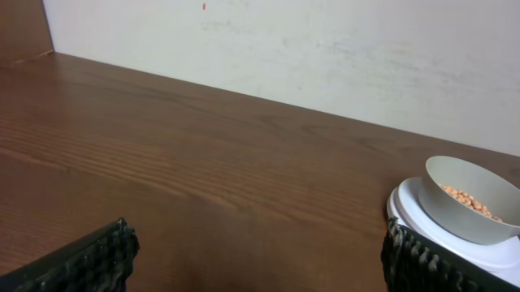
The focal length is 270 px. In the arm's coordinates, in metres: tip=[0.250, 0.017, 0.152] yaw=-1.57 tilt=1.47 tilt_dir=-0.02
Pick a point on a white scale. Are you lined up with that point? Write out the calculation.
White scale: at (497, 256)
Going straight down, the gripper lands: below the picture
Offset right in the picture ~ 0.285 m
Offset up in the picture ~ 0.115 m
Picture right, in the arm's axes = (cos(yaw), sin(yaw)) = (cos(-1.57), sin(-1.57)) = (0.001, -1.000)
Picture up, in the arm's axes = (-sin(yaw), cos(yaw)) = (1.000, 0.001)
Move = offset right * picture right + offset up * picture up = 0.285 * (0.001, -1.000) + 0.115 * (1.000, 0.001) = (0.115, -0.285) m
Target = tip + move = (0.250, 0.017) + (0.115, -0.285) = (0.365, -0.268) m
Distance to move = sqrt(0.115**2 + (-0.285)**2) = 0.307 m
Lined up (within 0.02 m)? 0.307 >= 0.02, so no
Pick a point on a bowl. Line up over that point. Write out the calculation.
Bowl: at (453, 173)
Going straight down, the gripper lands: below the picture
Offset right in the picture ~ 0.280 m
Offset up in the picture ~ 0.216 m
Picture right, in the arm's axes = (cos(yaw), sin(yaw)) = (cos(-1.57), sin(-1.57)) = (0.001, -1.000)
Picture up, in the arm's axes = (-sin(yaw), cos(yaw)) = (1.000, 0.001)
Move = offset right * picture right + offset up * picture up = 0.280 * (0.001, -1.000) + 0.216 * (1.000, 0.001) = (0.216, -0.280) m
Target = tip + move = (0.250, 0.017) + (0.216, -0.280) = (0.466, -0.263) m
Distance to move = sqrt(0.216**2 + (-0.280)**2) = 0.354 m
Lined up already (within 0.02 m)? 0.354 >= 0.02, so no
